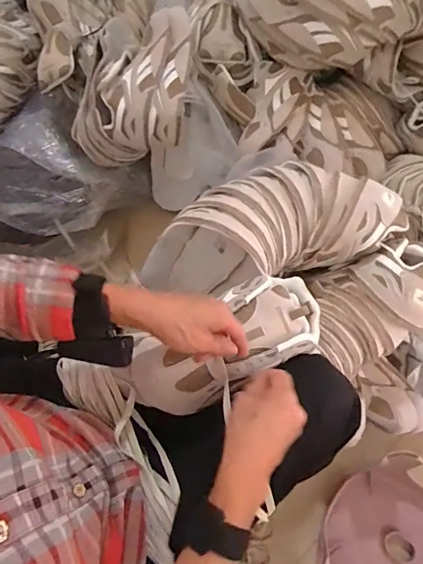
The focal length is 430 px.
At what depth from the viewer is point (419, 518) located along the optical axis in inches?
31.37

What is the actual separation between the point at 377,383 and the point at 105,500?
53.8 cm

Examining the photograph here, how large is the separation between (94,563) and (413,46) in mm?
1043

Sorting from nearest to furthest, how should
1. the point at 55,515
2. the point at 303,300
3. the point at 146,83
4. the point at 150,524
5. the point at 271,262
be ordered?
the point at 55,515 < the point at 150,524 < the point at 303,300 < the point at 271,262 < the point at 146,83

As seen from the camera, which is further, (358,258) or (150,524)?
(358,258)

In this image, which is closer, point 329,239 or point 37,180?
point 329,239

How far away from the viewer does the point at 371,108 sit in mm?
910

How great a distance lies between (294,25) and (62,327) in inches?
27.83

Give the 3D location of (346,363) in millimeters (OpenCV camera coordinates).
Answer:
(202, 122, 643)

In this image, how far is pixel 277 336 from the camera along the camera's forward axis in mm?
507

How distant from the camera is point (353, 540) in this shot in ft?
2.703

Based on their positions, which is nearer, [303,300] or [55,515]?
[55,515]

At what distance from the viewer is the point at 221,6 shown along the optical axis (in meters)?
0.901

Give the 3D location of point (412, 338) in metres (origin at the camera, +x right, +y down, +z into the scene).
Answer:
(0.402, 0.112, 0.858)

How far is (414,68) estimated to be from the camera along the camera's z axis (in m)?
0.914

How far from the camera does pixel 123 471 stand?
0.429 metres

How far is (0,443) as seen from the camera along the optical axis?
0.274m

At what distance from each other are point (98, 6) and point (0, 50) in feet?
0.721

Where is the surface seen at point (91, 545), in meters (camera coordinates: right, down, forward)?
(-0.100, 0.219, 0.357)

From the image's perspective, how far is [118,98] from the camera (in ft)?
2.622

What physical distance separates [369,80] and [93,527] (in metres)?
0.931

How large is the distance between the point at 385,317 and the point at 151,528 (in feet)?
1.398

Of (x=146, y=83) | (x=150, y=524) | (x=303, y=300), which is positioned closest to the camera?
(x=150, y=524)
